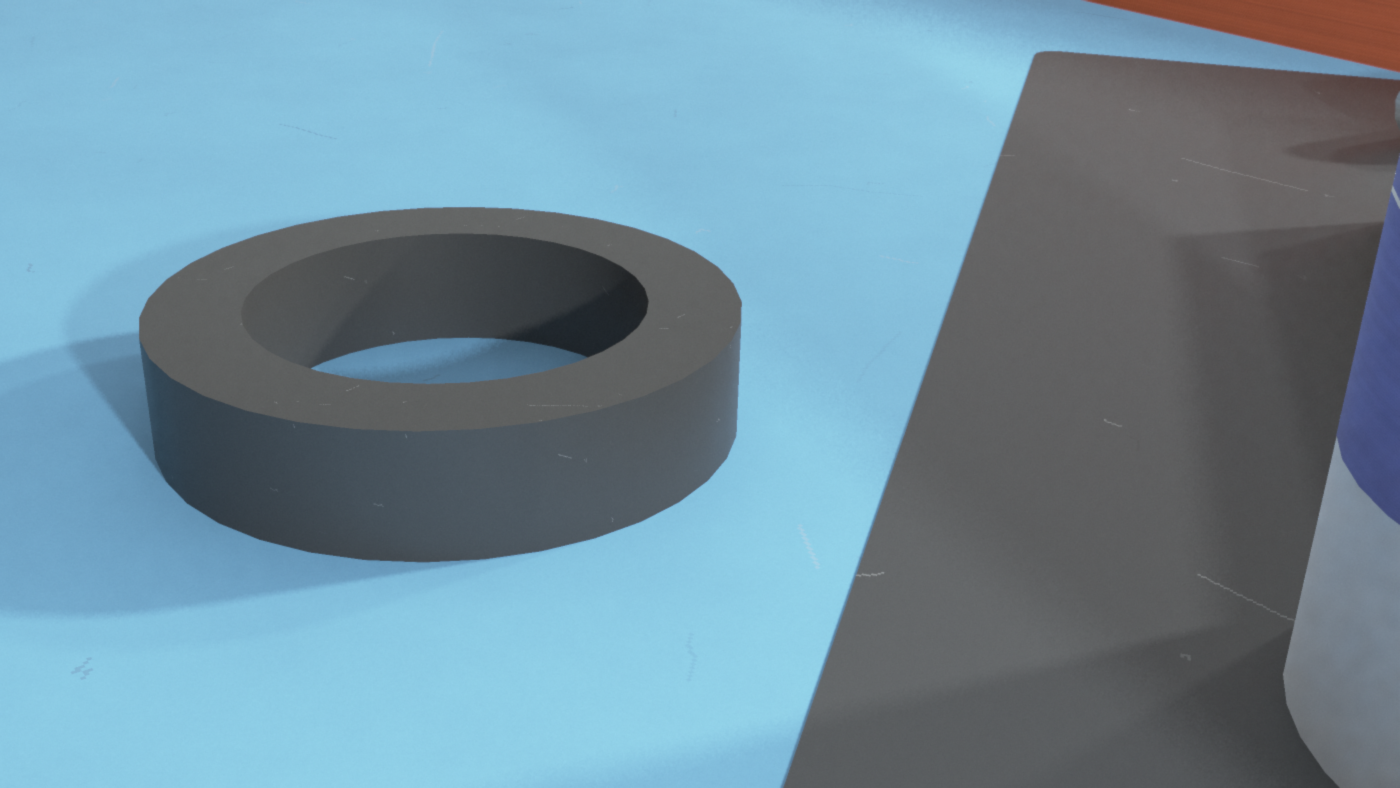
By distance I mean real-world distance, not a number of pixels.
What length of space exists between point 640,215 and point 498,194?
0.04 m

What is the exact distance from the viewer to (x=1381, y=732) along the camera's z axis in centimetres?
20.0

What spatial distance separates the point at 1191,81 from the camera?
0.57 meters

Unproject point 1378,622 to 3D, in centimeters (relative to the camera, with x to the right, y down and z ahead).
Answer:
(8.7, 2.9, 19.8)

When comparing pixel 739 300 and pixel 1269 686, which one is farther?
pixel 739 300

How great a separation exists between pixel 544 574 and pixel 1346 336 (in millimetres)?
204

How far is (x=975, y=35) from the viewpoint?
25.14 inches

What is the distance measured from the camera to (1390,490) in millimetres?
194

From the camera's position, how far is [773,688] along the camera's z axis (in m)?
0.23

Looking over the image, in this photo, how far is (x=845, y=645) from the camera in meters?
0.24

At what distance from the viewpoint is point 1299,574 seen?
10.19 inches

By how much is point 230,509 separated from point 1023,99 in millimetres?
362

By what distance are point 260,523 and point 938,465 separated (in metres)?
0.12

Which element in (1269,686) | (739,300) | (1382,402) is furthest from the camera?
(739,300)

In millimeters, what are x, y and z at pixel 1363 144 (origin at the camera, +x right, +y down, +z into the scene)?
(214, -81, 502)

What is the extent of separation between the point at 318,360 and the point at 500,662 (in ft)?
0.38

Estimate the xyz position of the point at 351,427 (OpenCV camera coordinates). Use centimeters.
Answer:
(-5.5, 0.5, 24.5)

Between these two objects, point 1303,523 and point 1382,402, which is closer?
point 1382,402

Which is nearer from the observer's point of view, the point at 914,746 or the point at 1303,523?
the point at 914,746

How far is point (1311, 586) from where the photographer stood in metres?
0.22

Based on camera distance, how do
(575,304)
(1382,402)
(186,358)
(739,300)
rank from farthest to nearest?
(575,304) > (739,300) > (186,358) > (1382,402)

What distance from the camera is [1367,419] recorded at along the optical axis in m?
0.20

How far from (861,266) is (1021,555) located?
139mm
